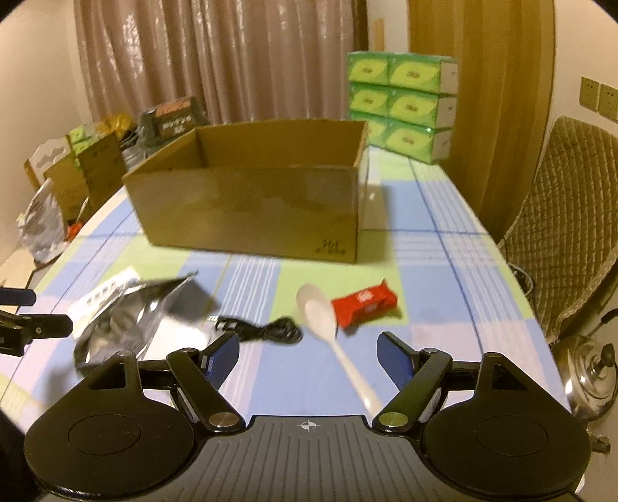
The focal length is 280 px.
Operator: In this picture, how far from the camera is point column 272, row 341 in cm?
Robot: approx. 27.4 centimetres
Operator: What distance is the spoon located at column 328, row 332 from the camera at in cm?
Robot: approx. 27.2 centimetres
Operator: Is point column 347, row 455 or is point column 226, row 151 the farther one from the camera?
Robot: point column 226, row 151
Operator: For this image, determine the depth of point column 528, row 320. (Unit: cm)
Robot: approx. 25.5 centimetres
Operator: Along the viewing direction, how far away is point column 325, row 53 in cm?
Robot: approx. 117.6 centimetres
